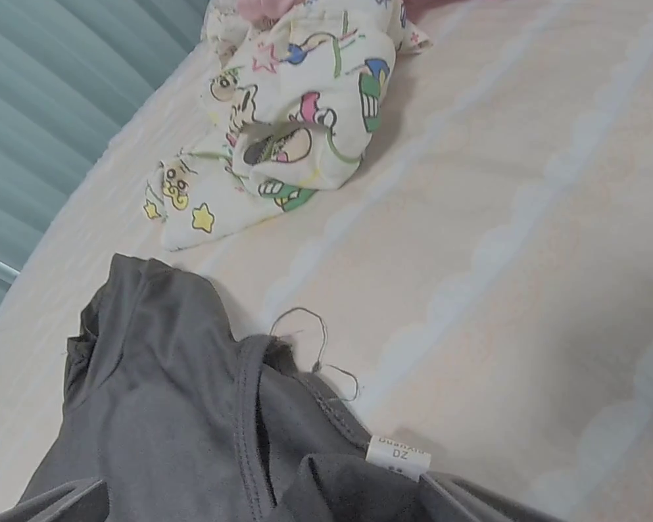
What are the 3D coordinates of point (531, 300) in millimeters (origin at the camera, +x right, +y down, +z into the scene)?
(79, 13, 125)

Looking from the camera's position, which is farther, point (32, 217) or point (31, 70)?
point (32, 217)

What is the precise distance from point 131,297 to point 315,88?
209 mm

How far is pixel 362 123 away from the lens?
18.5 cm

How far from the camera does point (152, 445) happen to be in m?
0.165

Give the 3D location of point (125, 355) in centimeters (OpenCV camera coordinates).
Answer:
(-14.4, 6.6, 21.2)

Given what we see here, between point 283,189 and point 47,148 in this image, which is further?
point 47,148

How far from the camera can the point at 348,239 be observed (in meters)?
0.187

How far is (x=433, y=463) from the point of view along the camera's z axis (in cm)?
10.9

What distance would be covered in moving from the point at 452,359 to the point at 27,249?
1736 millimetres

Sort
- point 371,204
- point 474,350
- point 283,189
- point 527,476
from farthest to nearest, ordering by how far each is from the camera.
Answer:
point 283,189 → point 371,204 → point 474,350 → point 527,476

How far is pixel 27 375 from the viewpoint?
0.361m

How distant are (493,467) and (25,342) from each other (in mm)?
690

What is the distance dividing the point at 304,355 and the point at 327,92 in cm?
14.1

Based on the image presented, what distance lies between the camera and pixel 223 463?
5.48 inches

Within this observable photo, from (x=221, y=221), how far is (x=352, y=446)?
180 millimetres

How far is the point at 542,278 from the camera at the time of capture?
12.7 cm

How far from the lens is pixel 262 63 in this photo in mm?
218

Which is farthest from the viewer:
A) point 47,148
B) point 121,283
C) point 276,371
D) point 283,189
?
point 47,148

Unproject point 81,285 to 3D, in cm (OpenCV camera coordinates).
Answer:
(-33.9, 2.6, 39.7)

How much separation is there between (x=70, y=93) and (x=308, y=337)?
150.7 cm

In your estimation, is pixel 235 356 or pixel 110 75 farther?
pixel 110 75

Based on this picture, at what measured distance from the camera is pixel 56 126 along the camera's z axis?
107.4 centimetres
